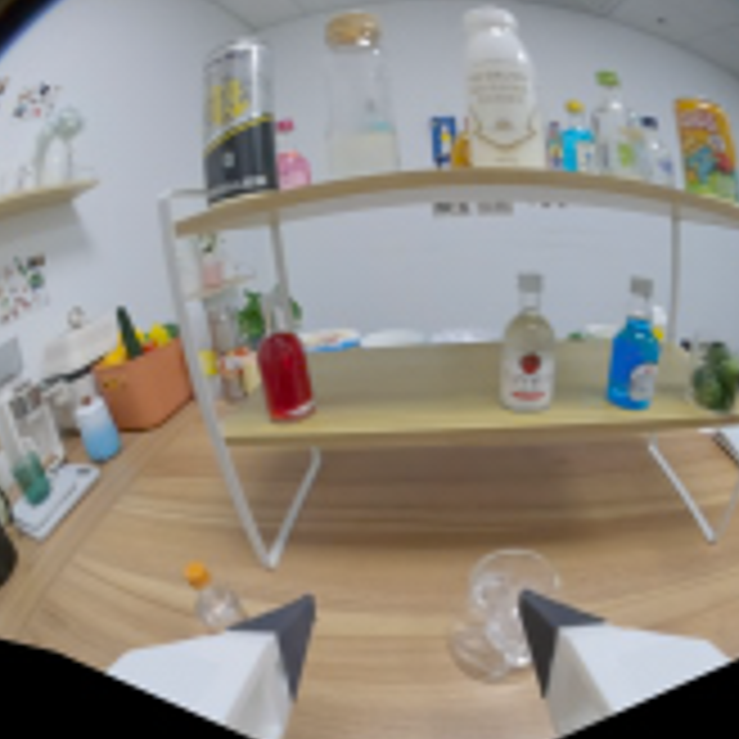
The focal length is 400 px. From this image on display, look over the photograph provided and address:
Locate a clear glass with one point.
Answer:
(502,610)

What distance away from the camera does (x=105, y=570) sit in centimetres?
35.0

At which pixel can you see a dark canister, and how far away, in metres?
[236,119], 0.221 metres

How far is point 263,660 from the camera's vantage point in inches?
2.98

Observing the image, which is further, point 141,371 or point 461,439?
point 141,371

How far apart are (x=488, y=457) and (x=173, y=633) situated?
0.43m

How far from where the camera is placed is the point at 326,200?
0.23 m

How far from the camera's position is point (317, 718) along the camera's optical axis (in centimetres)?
19.8

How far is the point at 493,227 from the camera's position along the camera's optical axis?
6.145 feet

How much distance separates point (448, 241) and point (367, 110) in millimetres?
1847

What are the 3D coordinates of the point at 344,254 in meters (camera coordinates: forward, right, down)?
(2.062, -0.141, -0.621)

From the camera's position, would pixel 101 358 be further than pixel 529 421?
Yes

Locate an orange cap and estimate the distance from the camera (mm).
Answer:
(196, 574), 233 mm

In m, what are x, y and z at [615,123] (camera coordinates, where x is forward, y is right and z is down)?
(0.187, 0.159, -0.176)

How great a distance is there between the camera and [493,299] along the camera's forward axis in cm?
201.0

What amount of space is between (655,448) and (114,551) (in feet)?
2.43

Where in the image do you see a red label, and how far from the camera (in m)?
(529, 358), 0.252 m

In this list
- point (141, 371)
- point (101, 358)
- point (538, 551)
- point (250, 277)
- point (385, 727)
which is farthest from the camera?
point (250, 277)

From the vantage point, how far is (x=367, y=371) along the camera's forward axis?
0.39m

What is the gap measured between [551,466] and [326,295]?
1849mm

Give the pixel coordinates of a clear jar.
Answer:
(362,101)

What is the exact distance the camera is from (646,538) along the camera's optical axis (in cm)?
30.4

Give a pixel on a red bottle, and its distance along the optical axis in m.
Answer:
(286, 376), 0.290 m
